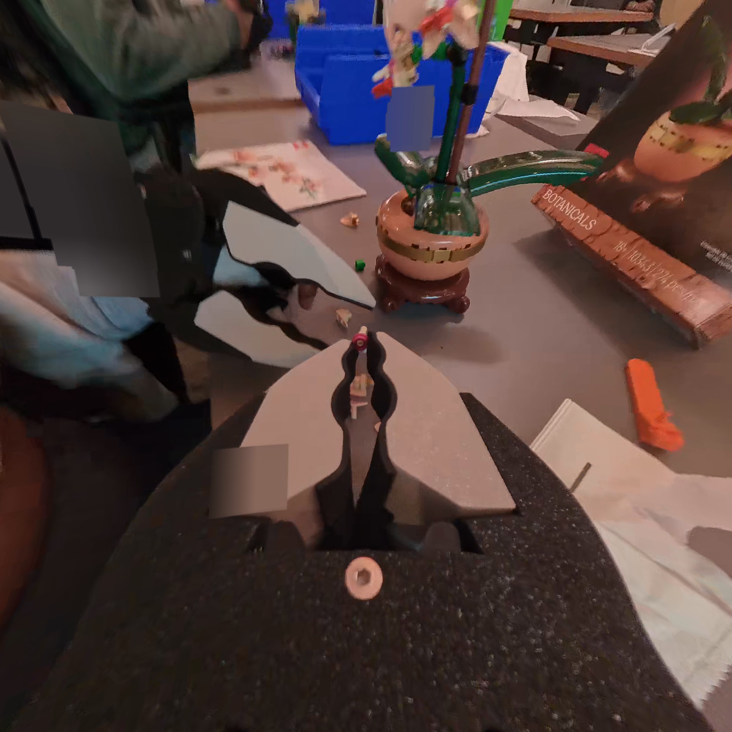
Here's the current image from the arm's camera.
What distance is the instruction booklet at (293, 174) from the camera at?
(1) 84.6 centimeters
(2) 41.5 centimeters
(2)
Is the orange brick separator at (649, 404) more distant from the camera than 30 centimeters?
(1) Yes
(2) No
(2)
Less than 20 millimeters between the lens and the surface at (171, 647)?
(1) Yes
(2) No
(2)
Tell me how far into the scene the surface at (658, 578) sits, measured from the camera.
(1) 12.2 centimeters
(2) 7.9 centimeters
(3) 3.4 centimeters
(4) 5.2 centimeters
(1)
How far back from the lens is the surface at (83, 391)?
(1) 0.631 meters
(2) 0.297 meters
(2)
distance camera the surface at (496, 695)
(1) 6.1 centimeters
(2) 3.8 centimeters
(2)
